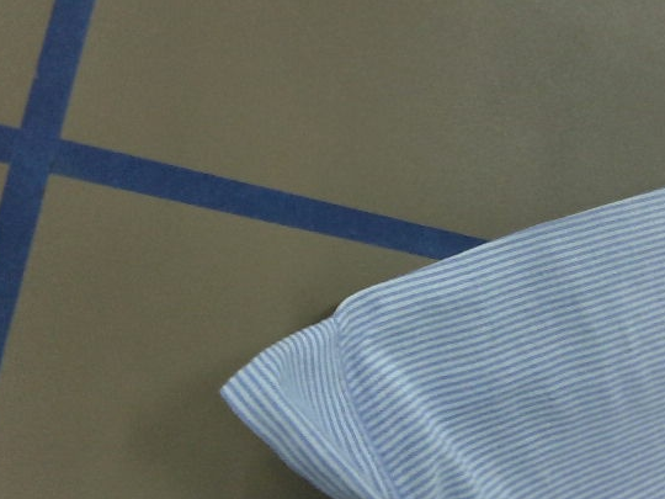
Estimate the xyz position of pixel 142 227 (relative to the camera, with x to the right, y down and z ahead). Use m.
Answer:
(-0.052, -0.006, 0.158)

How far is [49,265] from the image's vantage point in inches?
5.99

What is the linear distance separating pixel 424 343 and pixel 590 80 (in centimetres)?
11.1

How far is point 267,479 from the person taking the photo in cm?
16.4

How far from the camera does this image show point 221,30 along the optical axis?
0.166 metres

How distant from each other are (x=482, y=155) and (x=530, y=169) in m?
0.018

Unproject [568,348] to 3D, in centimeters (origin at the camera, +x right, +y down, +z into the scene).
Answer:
(7.7, 3.2, 18.5)

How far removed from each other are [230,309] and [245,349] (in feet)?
0.040

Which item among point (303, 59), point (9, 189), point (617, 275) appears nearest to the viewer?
point (9, 189)

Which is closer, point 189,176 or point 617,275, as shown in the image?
point 189,176

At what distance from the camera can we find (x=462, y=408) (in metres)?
0.175

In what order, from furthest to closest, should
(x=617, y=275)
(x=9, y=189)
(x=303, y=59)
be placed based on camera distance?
(x=617, y=275)
(x=303, y=59)
(x=9, y=189)

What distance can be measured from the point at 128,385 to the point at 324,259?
0.064m

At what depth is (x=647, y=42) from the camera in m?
0.206

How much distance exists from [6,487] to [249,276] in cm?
8.2

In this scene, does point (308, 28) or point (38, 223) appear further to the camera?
point (308, 28)

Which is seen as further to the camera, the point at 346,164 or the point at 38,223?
the point at 346,164

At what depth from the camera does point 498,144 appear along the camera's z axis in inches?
7.42

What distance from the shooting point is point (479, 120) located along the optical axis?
187 mm

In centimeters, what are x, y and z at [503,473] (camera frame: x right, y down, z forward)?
(5.3, 7.0, 17.8)

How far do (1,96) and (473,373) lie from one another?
154 millimetres

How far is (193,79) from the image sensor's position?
6.45 inches

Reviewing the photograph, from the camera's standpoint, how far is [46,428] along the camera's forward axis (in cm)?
15.0
